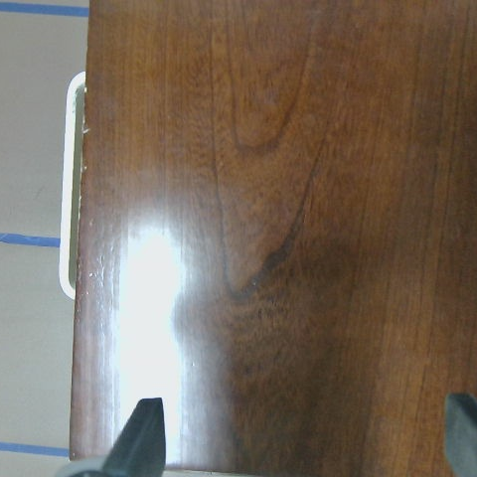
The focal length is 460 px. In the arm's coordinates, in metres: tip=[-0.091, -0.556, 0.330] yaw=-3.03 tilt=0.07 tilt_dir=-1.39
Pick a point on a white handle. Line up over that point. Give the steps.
White handle: pixel (70, 131)
Where the gripper would land: (289, 325)
Offset right in the picture ≈ -0.162 m
Offset up in the picture ≈ 0.137 m
Picture right, in the arm's axes = (cos(yaw), sin(yaw)) = (cos(-3.03), sin(-3.03)) = (-0.994, -0.111)
Picture up, in the arm's axes = (-sin(yaw), cos(yaw)) = (0.111, -0.994)
Move = offset right · picture right + offset up · picture up = -0.162 · (-0.994, -0.111) + 0.137 · (0.111, -0.994) = (0.176, -0.118) m
New position = tip + move = (-0.091, -0.556) + (0.176, -0.118) = (0.085, -0.674) m
Distance to move = √(0.176² + (-0.118)²) = 0.212 m
Lined up before moving (within 0.02 m)? 0.212 ≥ 0.02, so no
